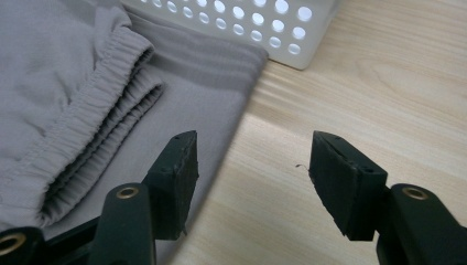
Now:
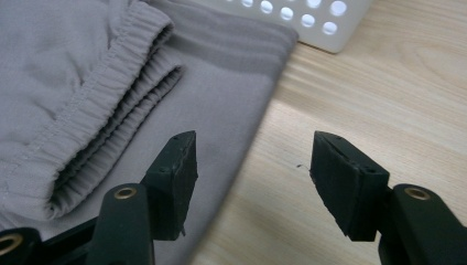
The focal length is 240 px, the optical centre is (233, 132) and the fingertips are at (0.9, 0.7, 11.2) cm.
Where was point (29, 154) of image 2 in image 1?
[20, 169]
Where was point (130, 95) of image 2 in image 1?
[114, 112]
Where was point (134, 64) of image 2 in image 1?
[118, 84]
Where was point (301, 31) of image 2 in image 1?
[270, 50]
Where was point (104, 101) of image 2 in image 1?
[90, 118]
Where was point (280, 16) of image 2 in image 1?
[251, 37]
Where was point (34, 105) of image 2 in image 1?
[24, 123]
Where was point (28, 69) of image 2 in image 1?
[18, 88]
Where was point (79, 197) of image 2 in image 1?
[68, 206]
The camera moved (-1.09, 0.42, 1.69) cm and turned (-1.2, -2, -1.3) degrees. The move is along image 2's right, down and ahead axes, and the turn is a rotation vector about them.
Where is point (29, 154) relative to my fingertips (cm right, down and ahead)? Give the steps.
Match in image 1: (20, 169)
Lens distortion: small
Corrected for the turn = (20, 169) rotated by (1.2, 2, 1.3) degrees = (34, 158)
Disparity in x = 34 - 29 = 5 px, too small to triangulate
Estimated depth ~ 12.2 cm
Right of the camera = (x - centre x) * depth / focal length = (29 - 233) * 12.2 / 240 = -10.4 cm
Down from the camera = (y - centre y) * depth / focal length = (154 - 132) * 12.2 / 240 = 1.1 cm
Offset = (right, down, depth) - fingertips = (-10.4, 1.1, 12.2) - (0.9, 0.7, 11.2) = (-11.3, 0.4, 1.0) cm
Is that point where the fingertips would close? no
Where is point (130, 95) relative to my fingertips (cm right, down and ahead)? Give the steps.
Match in image 1: (114, 112)
Lens distortion: small
Corrected for the turn = (114, 112) rotated by (1.2, 2, 1.3) degrees = (125, 105)
Disparity in y = 105 - 95 = 10 px
Pixels from centre = 105 - 132 = -27 px
Depth = (focal length * move down - pixels from centre * move ahead) / disparity = (240 * 0.42 - (-27) * 1.69) / 10 = (100.8 - (-45.63)) / 10 = 146.43 / 10 = 14.6 cm
Right of the camera = (x - centre x) * depth / focal length = (130 - 233) * 14.6 / 240 = -6.3 cm
Down from the camera = (y - centre y) * depth / focal length = (95 - 132) * 14.6 / 240 = -2.3 cm
Offset = (right, down, depth) - fingertips = (-6.3, -2.3, 14.6) - (0.9, 0.7, 11.2) = (-7.2, -3.0, 3.4) cm
Is that point where the fingertips would close? no
